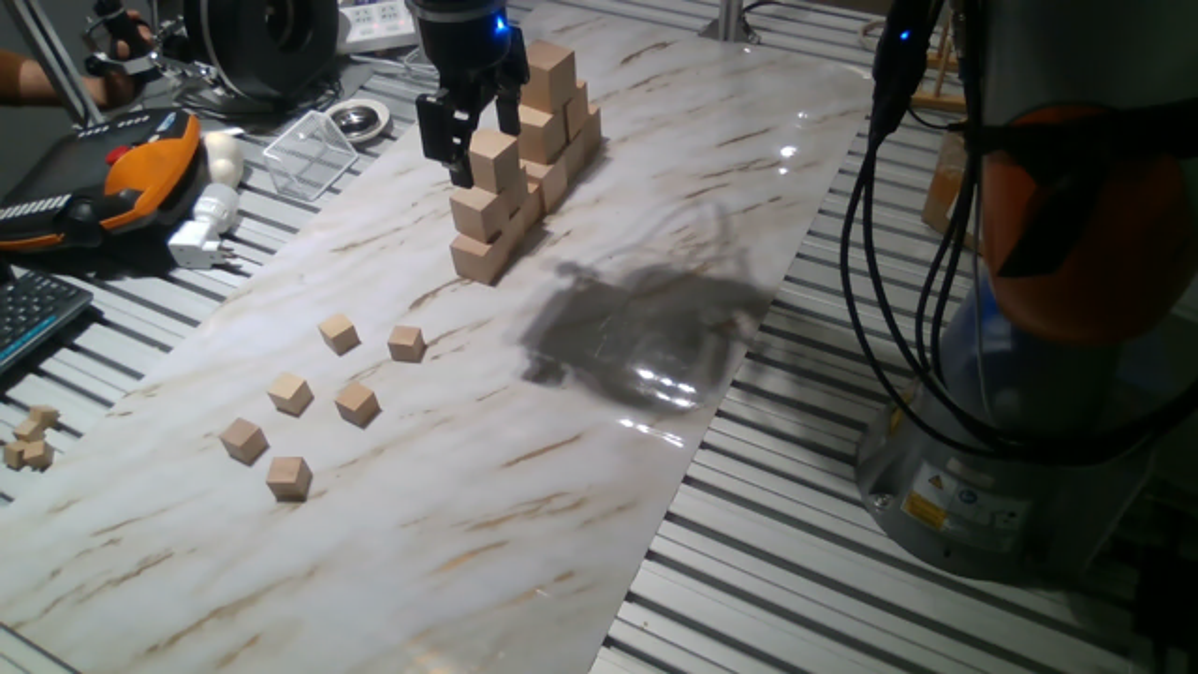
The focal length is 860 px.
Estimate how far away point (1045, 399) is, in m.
0.65
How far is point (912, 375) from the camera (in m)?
0.72
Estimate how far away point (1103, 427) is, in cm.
65.6
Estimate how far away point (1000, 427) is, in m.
0.66
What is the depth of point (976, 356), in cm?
67.4
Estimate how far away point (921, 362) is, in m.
0.71
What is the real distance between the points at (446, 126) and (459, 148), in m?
0.03
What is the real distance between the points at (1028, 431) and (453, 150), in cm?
52.5
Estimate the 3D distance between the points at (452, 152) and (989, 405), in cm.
49.2
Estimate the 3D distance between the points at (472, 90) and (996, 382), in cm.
49.9
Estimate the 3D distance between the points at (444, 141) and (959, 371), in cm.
46.8
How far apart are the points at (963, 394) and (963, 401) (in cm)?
0.6
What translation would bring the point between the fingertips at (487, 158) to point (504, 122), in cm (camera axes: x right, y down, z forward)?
1.5, -3.9, 1.7
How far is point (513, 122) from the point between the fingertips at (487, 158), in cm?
4.6
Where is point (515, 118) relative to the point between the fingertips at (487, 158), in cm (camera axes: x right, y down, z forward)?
2.7, -4.0, 0.6
